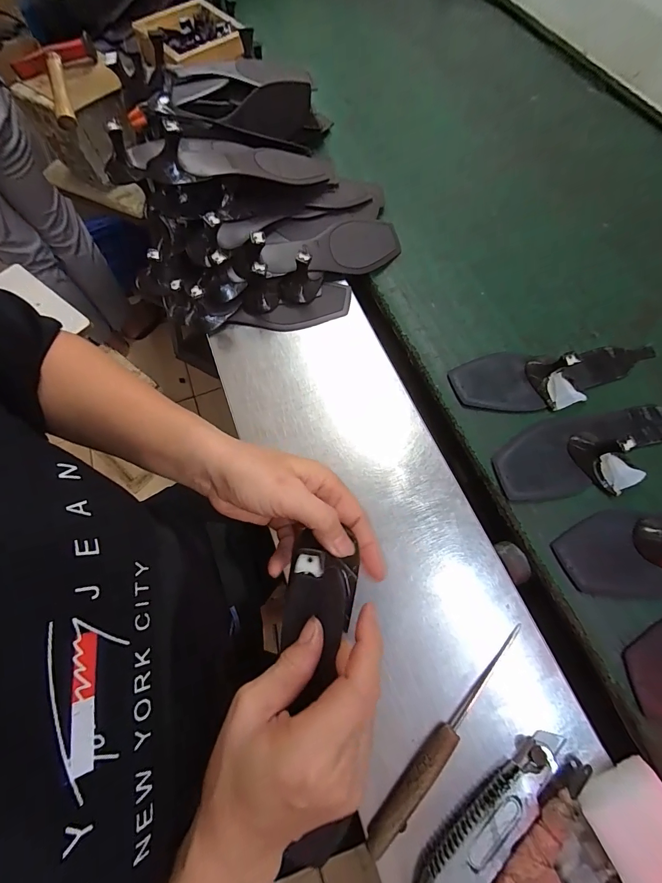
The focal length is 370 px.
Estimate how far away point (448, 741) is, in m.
0.290
